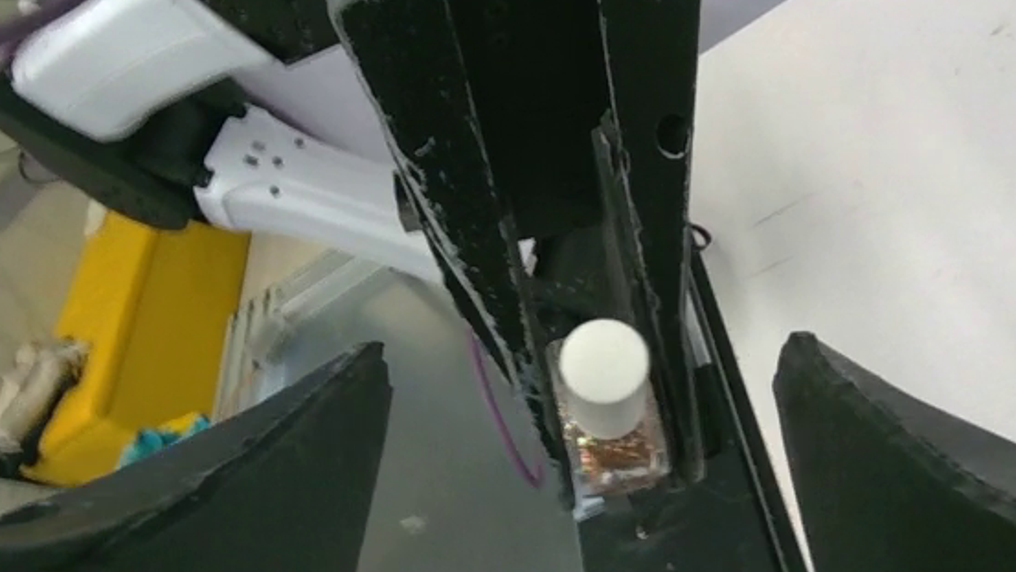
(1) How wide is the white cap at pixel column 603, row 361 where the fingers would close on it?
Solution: 15 millimeters
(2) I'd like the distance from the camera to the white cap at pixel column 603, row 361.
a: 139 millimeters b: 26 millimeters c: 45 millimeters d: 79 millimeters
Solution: a
